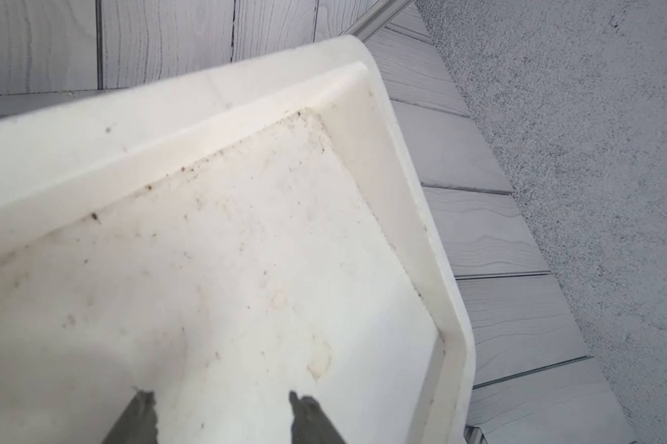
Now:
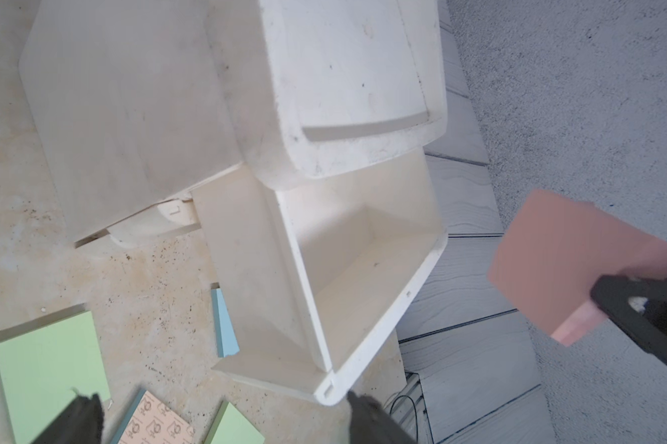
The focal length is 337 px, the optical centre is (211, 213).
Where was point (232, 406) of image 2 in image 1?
out of view
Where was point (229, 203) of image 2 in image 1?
out of view
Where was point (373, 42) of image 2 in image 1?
[341, 368]
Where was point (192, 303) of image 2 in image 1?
out of view
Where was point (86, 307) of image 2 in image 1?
out of view
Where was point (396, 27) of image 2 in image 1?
[370, 252]
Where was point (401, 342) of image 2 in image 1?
hidden
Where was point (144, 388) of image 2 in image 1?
out of view
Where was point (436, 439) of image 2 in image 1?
out of view
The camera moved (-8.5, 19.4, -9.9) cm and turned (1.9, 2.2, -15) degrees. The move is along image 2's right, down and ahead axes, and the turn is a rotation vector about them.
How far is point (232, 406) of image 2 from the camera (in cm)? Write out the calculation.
Match in image 1: out of view, so can't triangulate
Estimated depth: about 39.4 cm
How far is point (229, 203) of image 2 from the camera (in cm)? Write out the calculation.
Match in image 1: out of view, so can't triangulate
Estimated depth: about 18.5 cm
